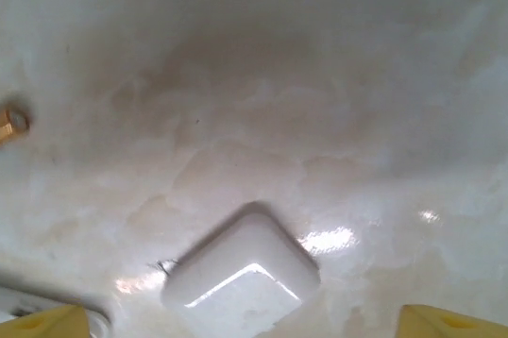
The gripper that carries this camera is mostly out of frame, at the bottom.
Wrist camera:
Taken left-right from the claw, the battery located at (5, 125) is located 8 centimeters left.
The forward distance from the fingertips along the gripper's axis to the battery located at (5, 125) is 5 centimeters.
In the eye-in-hand camera, the up/down gap between the gripper's aim and the battery located at (5, 125) is 4 centimeters up.
